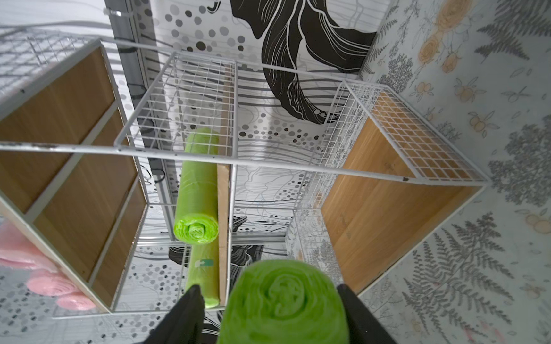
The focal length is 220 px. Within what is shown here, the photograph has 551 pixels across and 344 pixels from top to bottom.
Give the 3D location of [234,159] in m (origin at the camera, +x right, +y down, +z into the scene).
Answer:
(-0.030, -0.008, 0.152)

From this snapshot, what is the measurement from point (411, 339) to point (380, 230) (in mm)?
132

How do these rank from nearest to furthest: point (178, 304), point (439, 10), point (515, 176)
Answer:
point (178, 304) < point (515, 176) < point (439, 10)

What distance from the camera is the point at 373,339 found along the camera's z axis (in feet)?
0.216

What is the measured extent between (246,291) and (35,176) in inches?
8.31

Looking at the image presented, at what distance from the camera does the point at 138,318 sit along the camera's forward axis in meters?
0.636

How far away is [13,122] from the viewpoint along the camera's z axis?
0.149 meters

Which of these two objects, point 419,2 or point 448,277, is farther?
point 419,2

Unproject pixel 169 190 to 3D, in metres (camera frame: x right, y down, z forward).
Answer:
(-0.305, 0.049, 0.607)

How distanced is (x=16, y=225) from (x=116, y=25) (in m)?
0.286

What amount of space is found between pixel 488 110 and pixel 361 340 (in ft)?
0.834

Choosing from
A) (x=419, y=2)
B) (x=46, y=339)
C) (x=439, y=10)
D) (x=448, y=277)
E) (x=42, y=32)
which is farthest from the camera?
(x=46, y=339)

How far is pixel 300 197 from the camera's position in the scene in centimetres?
69.4

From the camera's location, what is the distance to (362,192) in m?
0.375

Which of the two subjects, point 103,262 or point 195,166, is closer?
point 195,166

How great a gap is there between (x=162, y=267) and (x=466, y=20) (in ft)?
2.983

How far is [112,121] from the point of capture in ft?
0.933

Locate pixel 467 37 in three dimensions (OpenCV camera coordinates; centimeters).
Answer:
(20.3, -13.3, 23.7)

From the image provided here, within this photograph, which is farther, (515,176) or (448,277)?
(448,277)

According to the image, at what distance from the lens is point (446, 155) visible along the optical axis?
0.235 metres

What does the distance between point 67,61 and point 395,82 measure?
15.80 inches

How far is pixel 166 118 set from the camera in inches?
18.75

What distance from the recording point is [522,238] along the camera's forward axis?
189mm
